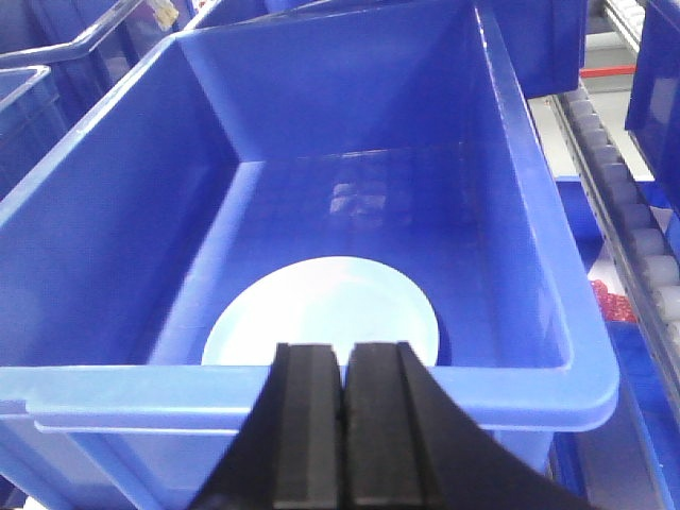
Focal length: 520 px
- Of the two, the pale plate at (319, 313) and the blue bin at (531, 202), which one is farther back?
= pale plate
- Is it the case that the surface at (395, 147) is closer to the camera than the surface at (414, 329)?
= No.
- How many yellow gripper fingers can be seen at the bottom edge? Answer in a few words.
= Two, but they're black, not yellow.
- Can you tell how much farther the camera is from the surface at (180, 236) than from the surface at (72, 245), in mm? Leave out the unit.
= 155
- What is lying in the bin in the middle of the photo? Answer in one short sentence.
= A flat, round white object like a plate is lying in the bin.
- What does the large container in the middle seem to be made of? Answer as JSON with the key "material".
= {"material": "plastic"}
